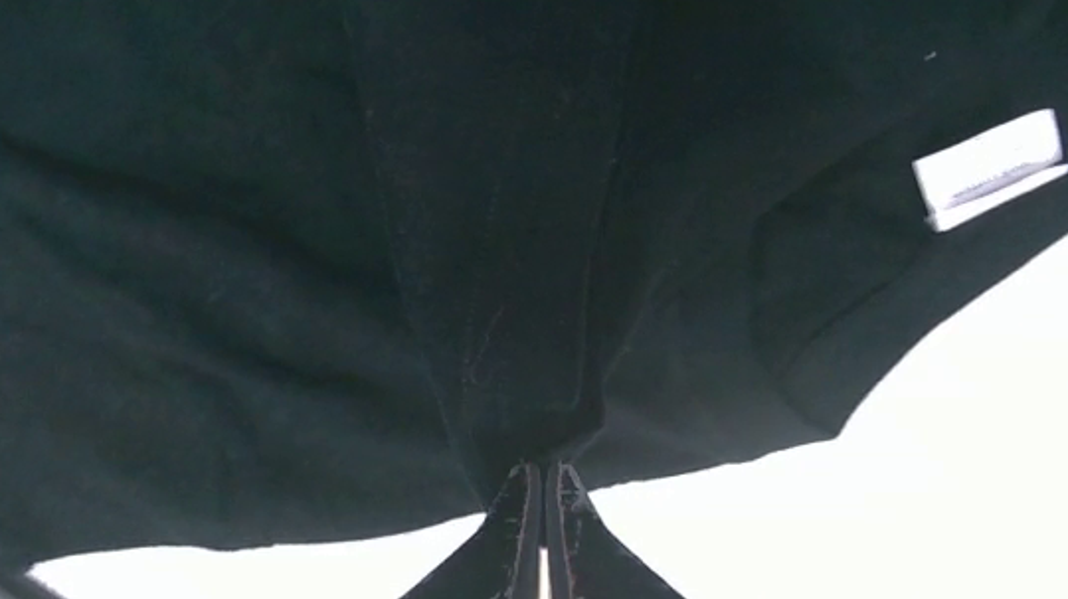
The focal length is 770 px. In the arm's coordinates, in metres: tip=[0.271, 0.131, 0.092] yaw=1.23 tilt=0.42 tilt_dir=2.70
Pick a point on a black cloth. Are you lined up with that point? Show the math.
Black cloth: at (325, 214)
Where the gripper would land: (533, 329)
Error right in the picture ≈ -0.056 m
Error up in the picture ≈ 0.033 m
Picture right, in the arm's axes = (cos(yaw), sin(yaw)) = (cos(1.23), sin(1.23)) = (0.334, 0.942)
Picture up, in the arm's axes = (-sin(yaw), cos(yaw)) = (-0.942, 0.334)
Move = error right · picture right + error up · picture up = -0.056 · (0.334, 0.942) + 0.033 · (-0.942, 0.334) = (-0.050, -0.042) m
Goal = tip + move = (0.271, 0.131) + (-0.050, -0.042) = (0.221, 0.089) m
Distance to move = √((-0.050)² + (-0.042)²) = 0.065 m
Lined up (within 0.02 m)? 0.065 ≥ 0.02, so no
